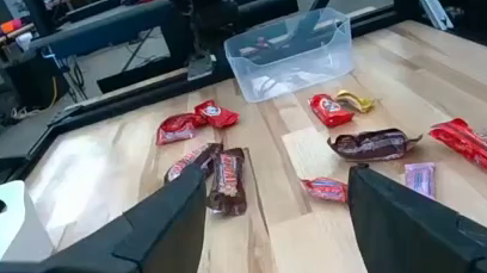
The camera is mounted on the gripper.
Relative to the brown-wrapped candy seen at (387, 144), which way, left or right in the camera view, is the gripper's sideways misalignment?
left
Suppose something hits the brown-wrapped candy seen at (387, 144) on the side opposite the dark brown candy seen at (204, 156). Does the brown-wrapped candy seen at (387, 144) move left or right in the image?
left
